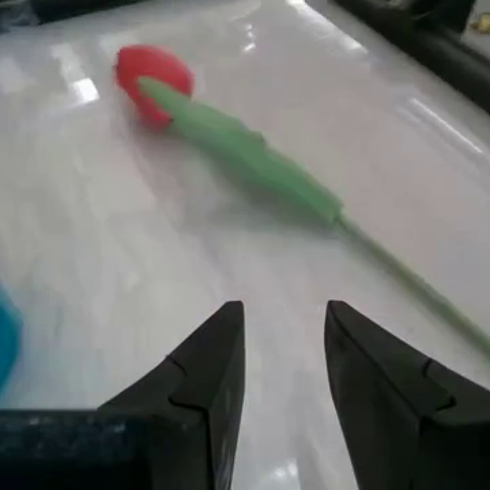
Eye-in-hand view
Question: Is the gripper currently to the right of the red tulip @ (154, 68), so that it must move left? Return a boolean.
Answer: True

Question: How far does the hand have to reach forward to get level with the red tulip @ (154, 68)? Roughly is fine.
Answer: Around 6 inches

